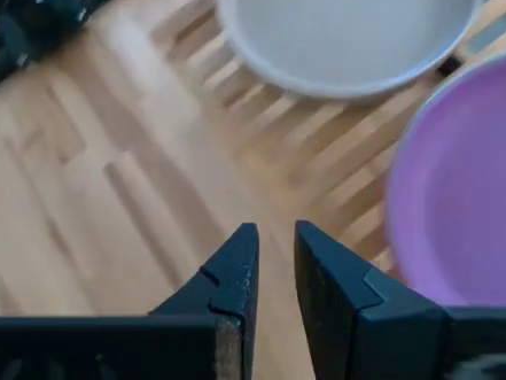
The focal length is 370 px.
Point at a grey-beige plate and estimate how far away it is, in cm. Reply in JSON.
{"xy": [349, 24], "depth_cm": 27.9}
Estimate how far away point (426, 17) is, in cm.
26.6
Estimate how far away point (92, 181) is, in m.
0.494
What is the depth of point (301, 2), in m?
0.287
